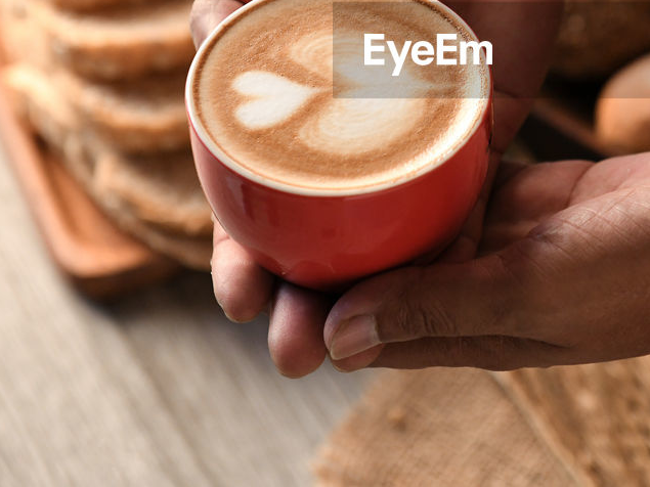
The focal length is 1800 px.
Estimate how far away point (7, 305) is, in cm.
73.9
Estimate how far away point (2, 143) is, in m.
0.790
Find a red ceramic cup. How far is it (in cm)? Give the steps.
Location: (340, 217)
Endpoints: (198, 176), (465, 215)
Span in pixels = sqrt((465 - 198)^2 + (215 - 176)^2) = 270 px
Actual span ≈ 7.8 cm
Distance = focal length * actual span / span in pixels = 1800 * 7.8 / 270 = 52.0 cm
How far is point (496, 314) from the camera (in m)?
0.542
